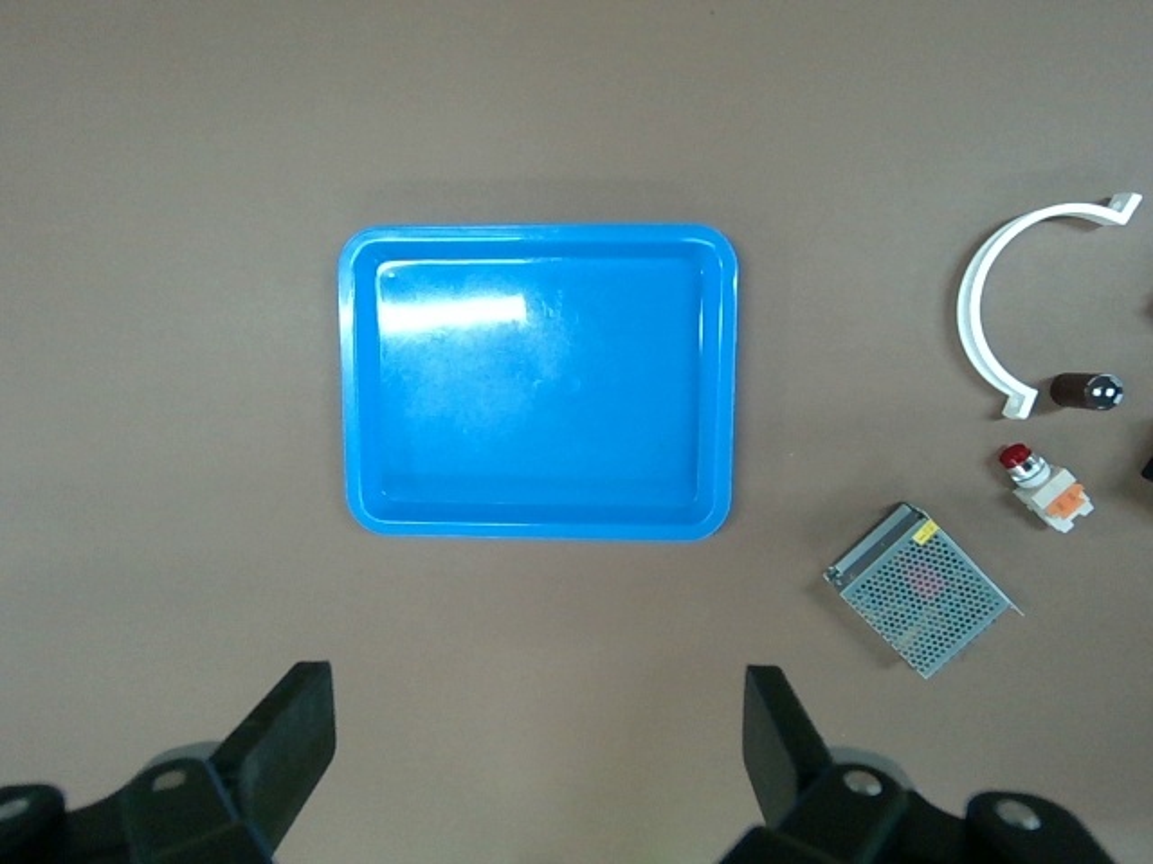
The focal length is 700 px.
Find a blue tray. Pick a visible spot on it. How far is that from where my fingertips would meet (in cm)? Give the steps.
Where the fingertips would meet: at (538, 703), depth ~ 16.4 cm
Blue tray: at (537, 369), depth ~ 61.6 cm
Ahead = object depth - fingertip depth = 61.6 - 16.4 = 45.2 cm
Right of the fingertips ~ -2.9 cm
Down from the fingertips ~ -12.4 cm
Straight-line distance = sqrt(ahead**2 + right**2 + down**2) = sqrt(45.2**2 + (-2.9)**2 + (-12.4)**2) = 47.0 cm
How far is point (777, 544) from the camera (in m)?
0.63
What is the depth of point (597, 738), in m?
0.66
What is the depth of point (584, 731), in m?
0.66
